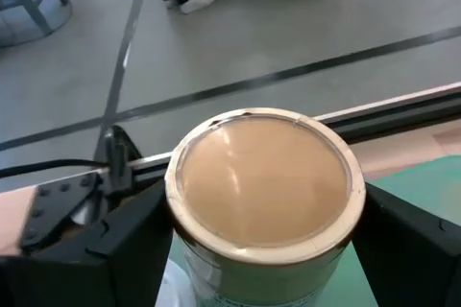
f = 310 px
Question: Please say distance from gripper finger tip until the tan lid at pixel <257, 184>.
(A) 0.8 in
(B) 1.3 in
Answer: (A)

